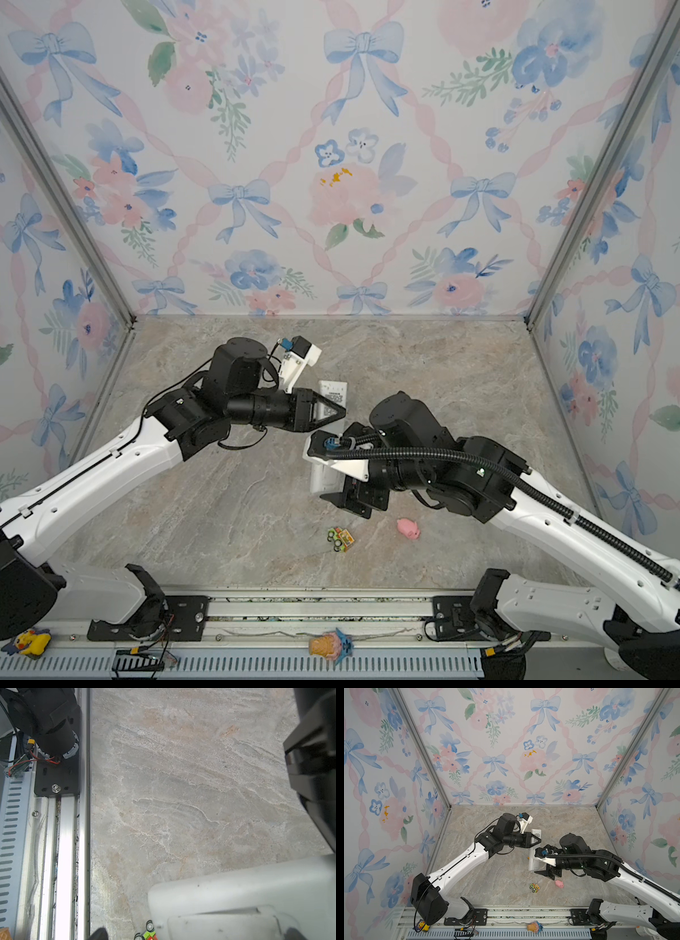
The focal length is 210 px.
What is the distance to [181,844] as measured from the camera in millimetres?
385

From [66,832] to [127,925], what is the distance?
0.17 meters

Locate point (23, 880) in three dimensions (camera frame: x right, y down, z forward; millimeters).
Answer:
(-212, 93, 349)

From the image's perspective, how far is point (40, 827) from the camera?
0.38m

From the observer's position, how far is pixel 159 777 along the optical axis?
0.44 m

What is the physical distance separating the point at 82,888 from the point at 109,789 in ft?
0.55

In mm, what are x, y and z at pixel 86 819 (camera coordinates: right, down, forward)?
(-138, 10, 395)

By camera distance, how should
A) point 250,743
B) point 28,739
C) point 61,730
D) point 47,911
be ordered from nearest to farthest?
point 47,911 < point 61,730 < point 28,739 < point 250,743

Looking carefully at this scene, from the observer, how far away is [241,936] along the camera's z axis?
0.336ft

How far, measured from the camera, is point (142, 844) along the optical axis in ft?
1.25

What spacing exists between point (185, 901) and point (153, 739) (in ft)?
1.35

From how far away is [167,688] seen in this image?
53.9 centimetres

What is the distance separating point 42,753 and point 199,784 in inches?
11.46

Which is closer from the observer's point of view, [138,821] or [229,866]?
[229,866]

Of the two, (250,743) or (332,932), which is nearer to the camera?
(332,932)

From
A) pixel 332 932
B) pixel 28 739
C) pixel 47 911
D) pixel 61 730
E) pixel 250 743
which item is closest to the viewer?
pixel 332 932

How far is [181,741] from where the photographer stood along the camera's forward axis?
47.7 centimetres

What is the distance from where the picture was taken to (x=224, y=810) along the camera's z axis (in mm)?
416

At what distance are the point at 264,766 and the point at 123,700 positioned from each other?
1.159 feet

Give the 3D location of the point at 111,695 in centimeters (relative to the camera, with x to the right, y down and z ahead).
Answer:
(-12.5, -25.4, 51.5)

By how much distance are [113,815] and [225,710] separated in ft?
1.21

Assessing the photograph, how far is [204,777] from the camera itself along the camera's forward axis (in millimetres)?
444

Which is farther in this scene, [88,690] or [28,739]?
[88,690]
